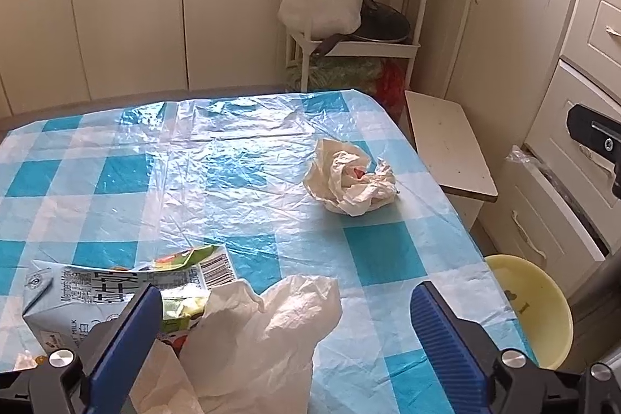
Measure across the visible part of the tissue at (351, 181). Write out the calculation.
True size: about 7.6 cm
Endpoints: (310, 166), (395, 197)
Size in pixels = sqrt((395 - 310)^2 + (197 - 166)^2) = 90 px
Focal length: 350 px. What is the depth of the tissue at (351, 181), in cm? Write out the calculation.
Distance from the camera = focal length * true size / size in pixels = 350 * 7.6 / 90 = 29.6 cm
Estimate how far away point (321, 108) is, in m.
0.406
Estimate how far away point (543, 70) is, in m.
0.547
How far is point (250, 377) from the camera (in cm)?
17.4
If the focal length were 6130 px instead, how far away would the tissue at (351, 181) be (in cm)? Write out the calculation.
Distance from the camera = focal length * true size / size in pixels = 6130 * 7.6 / 90 = 517.6 cm
